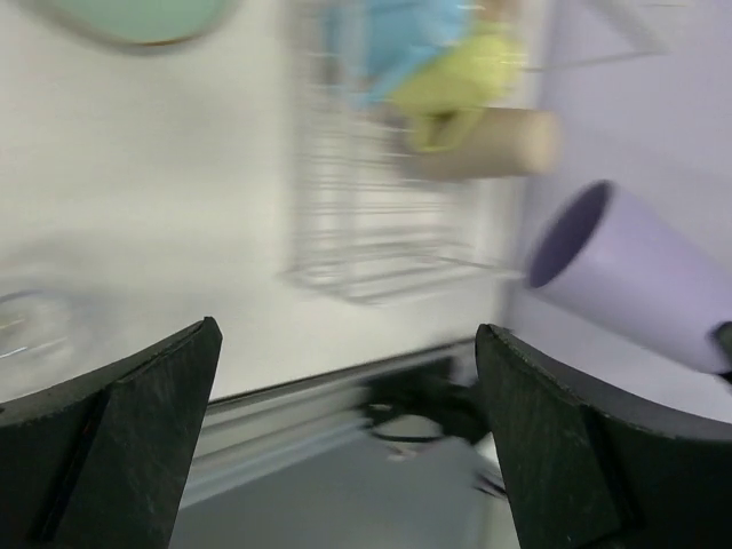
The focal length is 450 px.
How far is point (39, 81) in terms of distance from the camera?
0.29 m

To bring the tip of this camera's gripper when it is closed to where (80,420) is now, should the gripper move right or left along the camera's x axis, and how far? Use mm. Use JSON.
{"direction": "left", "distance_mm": 44}

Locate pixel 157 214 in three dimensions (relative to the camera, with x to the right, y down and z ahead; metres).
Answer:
(-0.169, -0.051, 0.363)

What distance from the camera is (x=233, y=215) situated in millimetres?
411

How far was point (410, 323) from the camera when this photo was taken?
0.63m

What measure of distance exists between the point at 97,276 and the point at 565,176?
0.72 m

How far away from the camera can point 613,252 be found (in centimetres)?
27.5

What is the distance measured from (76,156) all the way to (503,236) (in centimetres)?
64.2

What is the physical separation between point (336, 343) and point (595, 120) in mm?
572

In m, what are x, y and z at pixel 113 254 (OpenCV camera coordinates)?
(-0.195, -0.018, 0.346)

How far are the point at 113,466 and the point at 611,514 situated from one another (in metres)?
0.09

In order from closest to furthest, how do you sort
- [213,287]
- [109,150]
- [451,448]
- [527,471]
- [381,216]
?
[527,471]
[109,150]
[213,287]
[381,216]
[451,448]

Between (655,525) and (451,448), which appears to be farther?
(451,448)

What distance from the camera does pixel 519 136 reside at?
0.42 m

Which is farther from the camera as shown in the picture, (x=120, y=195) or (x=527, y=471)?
(x=120, y=195)

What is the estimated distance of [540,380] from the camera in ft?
0.31

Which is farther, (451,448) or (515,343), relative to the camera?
(451,448)

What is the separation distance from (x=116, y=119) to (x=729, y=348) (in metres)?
0.44

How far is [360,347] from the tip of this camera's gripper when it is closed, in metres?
0.43

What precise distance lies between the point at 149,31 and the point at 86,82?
58 millimetres

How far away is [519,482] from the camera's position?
0.11 m

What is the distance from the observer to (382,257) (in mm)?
561

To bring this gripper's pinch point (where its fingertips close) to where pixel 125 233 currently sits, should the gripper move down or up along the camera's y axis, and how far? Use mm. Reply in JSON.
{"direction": "up", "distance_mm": 52}

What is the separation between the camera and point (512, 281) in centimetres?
83.8

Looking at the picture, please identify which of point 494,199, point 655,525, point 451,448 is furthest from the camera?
point 451,448

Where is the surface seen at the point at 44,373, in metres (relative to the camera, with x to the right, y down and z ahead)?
(-0.237, 0.071, 0.328)

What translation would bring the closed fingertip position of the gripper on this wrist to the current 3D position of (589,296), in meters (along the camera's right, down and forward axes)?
(0.152, -0.005, 0.140)
